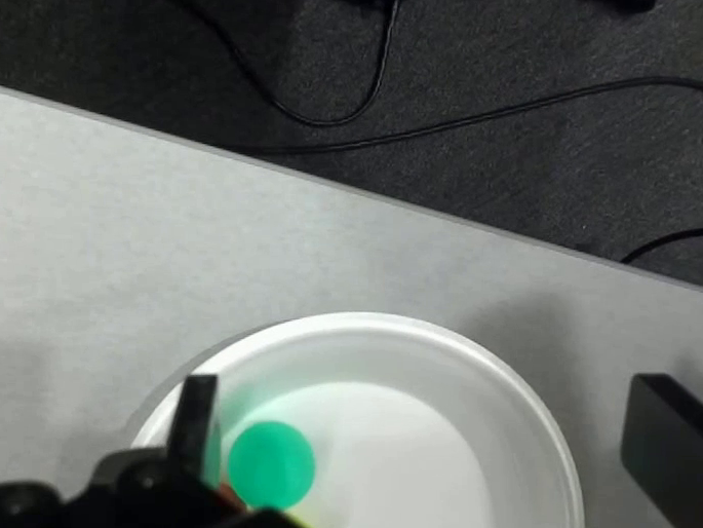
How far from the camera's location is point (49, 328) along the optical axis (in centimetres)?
32.6

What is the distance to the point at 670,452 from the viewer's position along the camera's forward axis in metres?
0.146

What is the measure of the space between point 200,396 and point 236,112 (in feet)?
3.082

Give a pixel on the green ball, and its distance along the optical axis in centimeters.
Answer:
[270,464], 32.8 centimeters

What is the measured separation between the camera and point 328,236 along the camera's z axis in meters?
0.350

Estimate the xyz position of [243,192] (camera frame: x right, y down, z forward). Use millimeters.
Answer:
(-49, -32, 338)

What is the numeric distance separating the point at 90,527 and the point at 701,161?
1256 millimetres

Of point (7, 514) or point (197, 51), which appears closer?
point (7, 514)

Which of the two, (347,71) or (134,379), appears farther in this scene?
(347,71)

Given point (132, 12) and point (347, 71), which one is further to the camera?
point (347, 71)

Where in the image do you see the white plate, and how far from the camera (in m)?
[516,435], 0.356 m

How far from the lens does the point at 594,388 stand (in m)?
0.389

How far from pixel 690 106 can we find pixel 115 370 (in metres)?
1.096

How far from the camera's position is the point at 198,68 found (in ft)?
3.359

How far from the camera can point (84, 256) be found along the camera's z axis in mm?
325

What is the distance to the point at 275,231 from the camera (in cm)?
34.4

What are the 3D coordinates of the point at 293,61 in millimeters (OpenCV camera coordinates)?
(-83, -280, 1055)

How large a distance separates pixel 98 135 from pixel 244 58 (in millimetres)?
751

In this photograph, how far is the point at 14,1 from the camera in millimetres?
962
